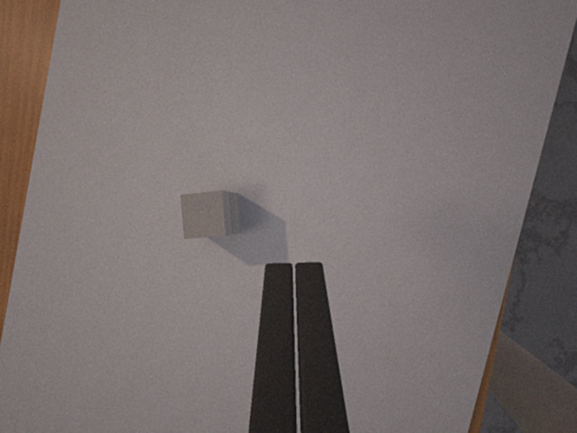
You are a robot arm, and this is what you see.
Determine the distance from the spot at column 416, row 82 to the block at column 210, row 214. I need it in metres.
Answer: 0.139 metres.
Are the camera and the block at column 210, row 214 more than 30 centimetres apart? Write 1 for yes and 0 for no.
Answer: 0
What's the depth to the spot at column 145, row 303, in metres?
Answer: 0.205 metres.
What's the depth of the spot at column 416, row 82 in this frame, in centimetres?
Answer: 17.2 centimetres.
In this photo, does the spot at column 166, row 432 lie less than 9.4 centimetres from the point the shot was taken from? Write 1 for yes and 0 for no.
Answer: 0
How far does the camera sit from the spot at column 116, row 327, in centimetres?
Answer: 21.0 centimetres.
